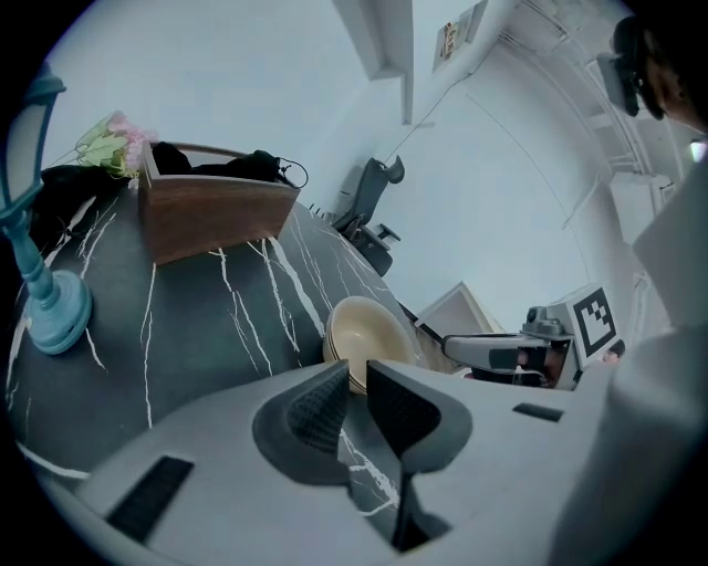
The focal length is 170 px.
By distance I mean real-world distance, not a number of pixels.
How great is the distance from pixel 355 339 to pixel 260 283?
5.68 inches

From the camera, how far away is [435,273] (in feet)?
5.416

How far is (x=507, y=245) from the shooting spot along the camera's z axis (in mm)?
1337

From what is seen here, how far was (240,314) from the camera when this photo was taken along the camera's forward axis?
0.153 m

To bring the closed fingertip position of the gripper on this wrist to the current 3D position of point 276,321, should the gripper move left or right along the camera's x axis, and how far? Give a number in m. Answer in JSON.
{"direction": "left", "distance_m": 0.099}

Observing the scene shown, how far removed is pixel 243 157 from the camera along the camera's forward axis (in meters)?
0.172

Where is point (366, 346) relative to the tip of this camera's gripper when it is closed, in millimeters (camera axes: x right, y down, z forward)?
(6, 38, 109)

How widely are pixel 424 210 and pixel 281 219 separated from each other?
148.6 centimetres

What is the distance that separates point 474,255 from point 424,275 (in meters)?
0.552

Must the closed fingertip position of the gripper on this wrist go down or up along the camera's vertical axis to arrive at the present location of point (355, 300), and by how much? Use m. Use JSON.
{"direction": "up", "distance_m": 0.028}

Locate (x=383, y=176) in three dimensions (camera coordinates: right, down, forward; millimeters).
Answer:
(218, -838, 1215)

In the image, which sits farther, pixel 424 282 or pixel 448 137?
pixel 424 282

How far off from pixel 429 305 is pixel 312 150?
71.34 inches

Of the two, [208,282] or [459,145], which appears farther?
[459,145]

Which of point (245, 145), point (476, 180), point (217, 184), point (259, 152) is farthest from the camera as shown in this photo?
point (476, 180)

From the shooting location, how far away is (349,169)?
1.057m

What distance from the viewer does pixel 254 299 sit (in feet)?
0.580

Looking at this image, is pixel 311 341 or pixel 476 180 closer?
pixel 311 341

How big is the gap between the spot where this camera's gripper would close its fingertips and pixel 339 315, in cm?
8.4

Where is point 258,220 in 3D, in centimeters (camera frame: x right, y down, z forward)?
(-14.0, -8.5, 21.2)

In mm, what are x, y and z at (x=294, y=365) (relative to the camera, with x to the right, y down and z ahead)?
(-63, 88, 155)

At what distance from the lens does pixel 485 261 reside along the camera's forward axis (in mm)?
1462

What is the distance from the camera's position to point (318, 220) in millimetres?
446

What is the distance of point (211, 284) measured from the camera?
150 millimetres

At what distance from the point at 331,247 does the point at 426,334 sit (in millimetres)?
2008

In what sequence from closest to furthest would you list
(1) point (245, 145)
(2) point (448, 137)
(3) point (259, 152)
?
(3) point (259, 152) → (1) point (245, 145) → (2) point (448, 137)

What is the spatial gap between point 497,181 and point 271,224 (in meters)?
1.869
